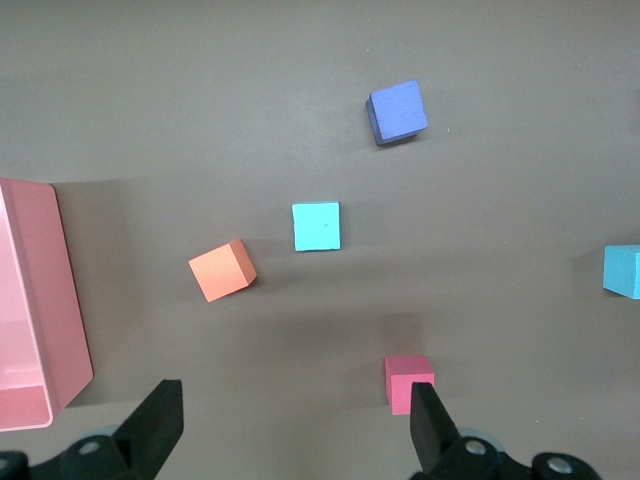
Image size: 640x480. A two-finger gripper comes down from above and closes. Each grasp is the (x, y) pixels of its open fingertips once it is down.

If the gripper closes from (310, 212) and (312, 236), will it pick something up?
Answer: No

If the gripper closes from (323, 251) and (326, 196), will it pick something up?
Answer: Yes

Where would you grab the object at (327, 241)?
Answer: [[288, 224], [346, 224]]

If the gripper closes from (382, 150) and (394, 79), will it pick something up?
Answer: Yes

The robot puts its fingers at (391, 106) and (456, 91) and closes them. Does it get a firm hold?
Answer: No

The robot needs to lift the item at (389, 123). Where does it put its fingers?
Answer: [[365, 123], [425, 105]]

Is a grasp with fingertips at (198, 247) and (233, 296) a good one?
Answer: Yes

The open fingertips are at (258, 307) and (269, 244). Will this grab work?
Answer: No

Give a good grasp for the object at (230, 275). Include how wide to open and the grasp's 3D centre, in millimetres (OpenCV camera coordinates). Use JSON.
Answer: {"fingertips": [[194, 253], [253, 285]], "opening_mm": 90, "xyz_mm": [-134, 34, 527]}

